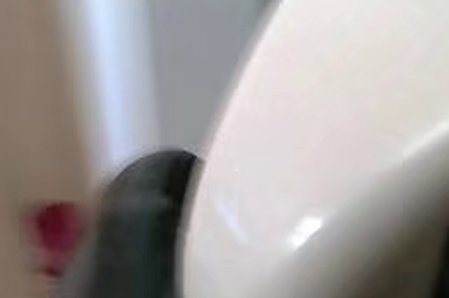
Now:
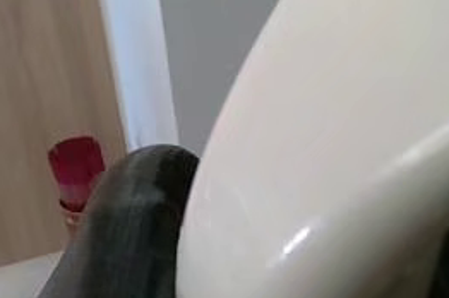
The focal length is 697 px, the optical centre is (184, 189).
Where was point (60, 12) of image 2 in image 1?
[50, 75]
